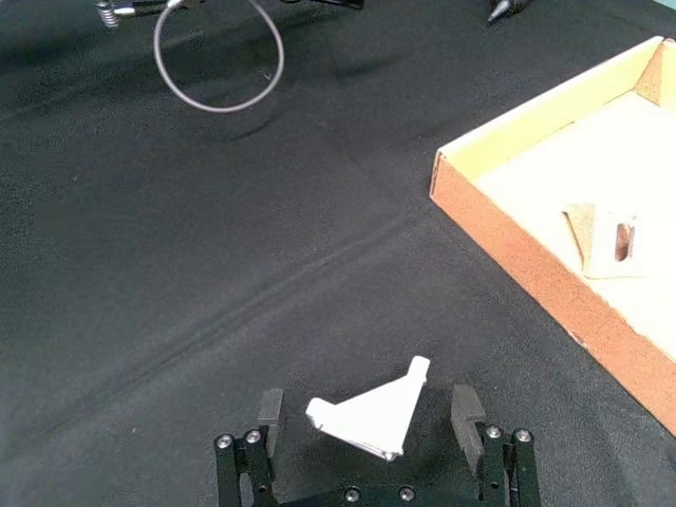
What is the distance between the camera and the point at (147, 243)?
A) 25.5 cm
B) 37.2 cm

A

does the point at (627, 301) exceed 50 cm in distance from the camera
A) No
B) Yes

A

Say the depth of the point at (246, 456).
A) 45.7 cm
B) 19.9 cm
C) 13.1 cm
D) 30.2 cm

C

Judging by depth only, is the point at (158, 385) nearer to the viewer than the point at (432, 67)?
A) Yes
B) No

A

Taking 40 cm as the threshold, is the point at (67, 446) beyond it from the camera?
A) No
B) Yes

A

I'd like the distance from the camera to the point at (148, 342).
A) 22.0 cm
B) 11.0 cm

A

